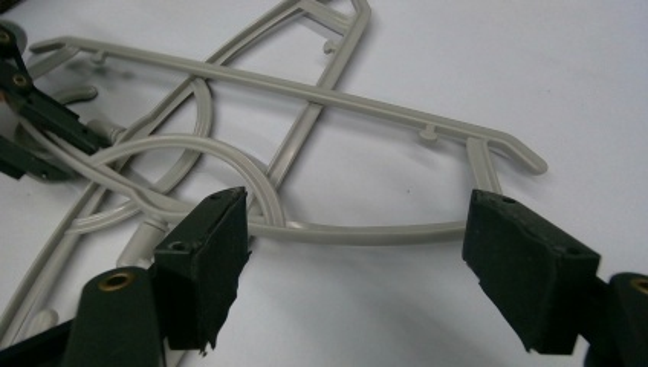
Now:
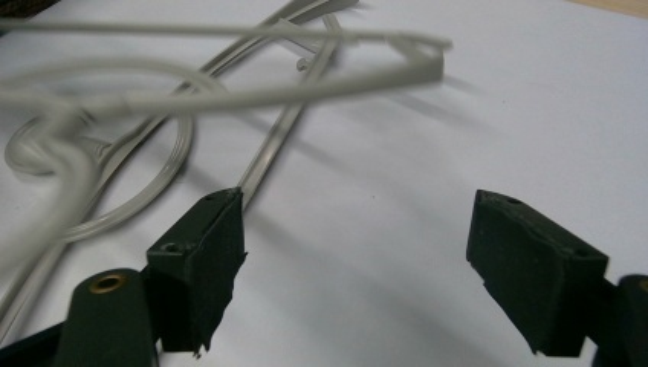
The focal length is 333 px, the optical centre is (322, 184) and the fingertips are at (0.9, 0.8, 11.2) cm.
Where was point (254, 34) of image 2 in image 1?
[273, 15]
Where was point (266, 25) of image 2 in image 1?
[287, 4]
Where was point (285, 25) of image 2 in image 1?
[309, 3]
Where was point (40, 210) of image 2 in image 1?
[50, 198]
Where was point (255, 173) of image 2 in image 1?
[282, 163]
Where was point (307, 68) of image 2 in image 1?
[335, 51]
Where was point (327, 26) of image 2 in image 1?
[356, 7]
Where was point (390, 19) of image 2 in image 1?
out of view
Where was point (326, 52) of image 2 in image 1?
[355, 34]
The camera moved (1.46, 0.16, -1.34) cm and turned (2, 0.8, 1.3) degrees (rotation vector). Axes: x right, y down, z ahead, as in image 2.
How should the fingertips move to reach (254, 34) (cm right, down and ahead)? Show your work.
Match in image 1: (273, 15)
Lens distortion: small, but the shift is too small to rely on once the turn is undone
Depth by eye ≈ 27.3 cm
Right of the camera = (x - centre x) × depth / focal length = (254 - 322) × 27.3 / 333 = -5.6 cm
Down from the camera = (y - centre y) × depth / focal length = (34 - 184) × 27.3 / 333 = -12.3 cm
Offset = (right, down, depth) - fingertips = (-5.6, -12.3, 27.3) - (0.9, 0.8, 11.2) = (-6.5, -13.1, 16.1) cm
Between the fingers? no
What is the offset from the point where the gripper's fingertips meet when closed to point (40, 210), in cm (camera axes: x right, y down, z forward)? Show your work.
Match in image 1: (50, 198)
Lens distortion: small
Without the rotation = (50, 198) rotated by (-2, -0.8, -1.3) degrees = (42, 216)
Disparity in y = 216 - 210 = 6 px, too small to triangulate
Depth by eye ≈ 20.8 cm
Right of the camera ≈ -17.8 cm
Down from the camera ≈ 1.6 cm
Offset = (right, down, depth) - fingertips = (-17.8, 1.6, 20.8) - (0.9, 0.8, 11.2) = (-18.7, 0.8, 9.6) cm
Between the fingers? no
